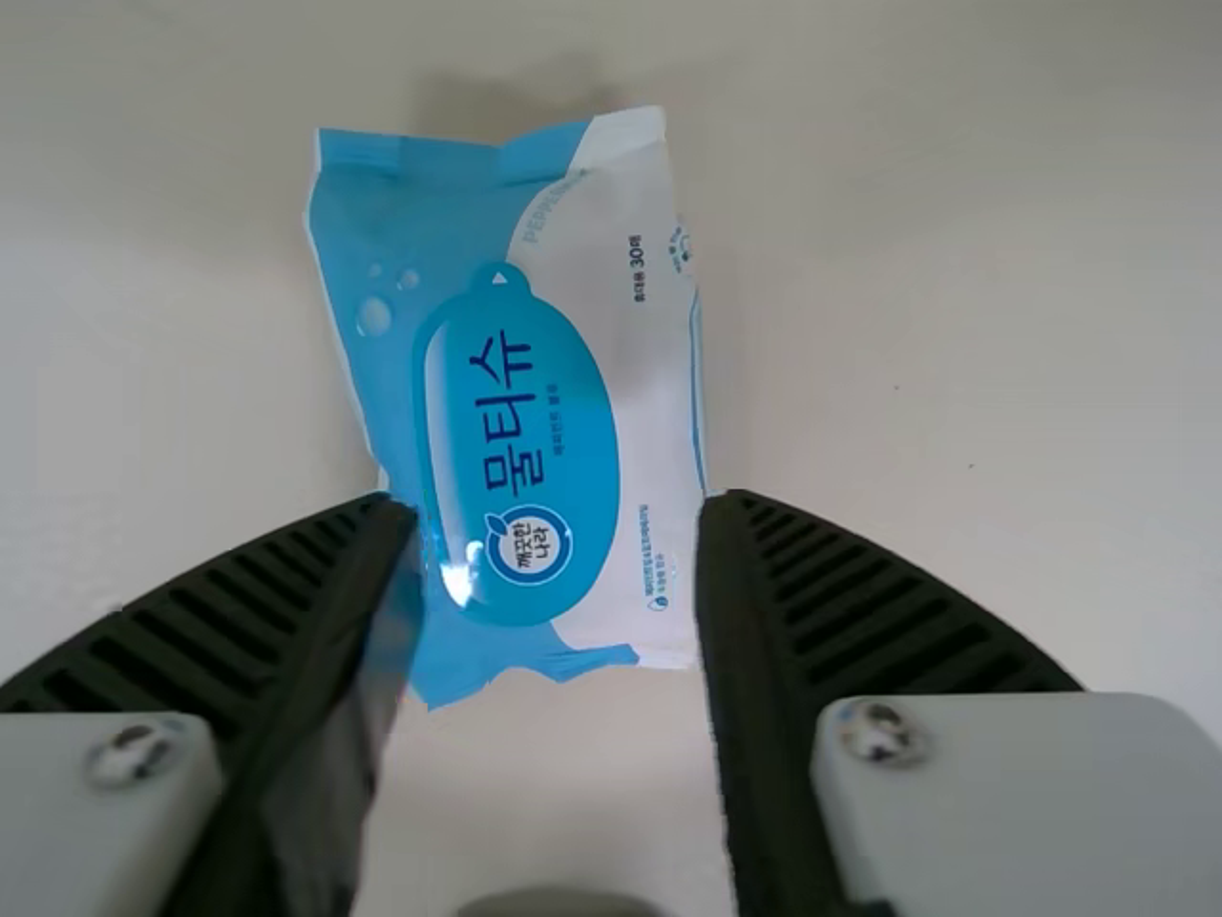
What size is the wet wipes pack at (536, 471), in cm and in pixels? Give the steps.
Actual size ≈ 13.3 cm
Endpoints: (484, 145), (569, 677)
Size in the image = √((569 − 484)² + (677 − 145)²) = 539 px
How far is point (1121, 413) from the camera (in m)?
0.223
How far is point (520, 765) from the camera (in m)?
0.240
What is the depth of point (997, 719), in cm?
6.6
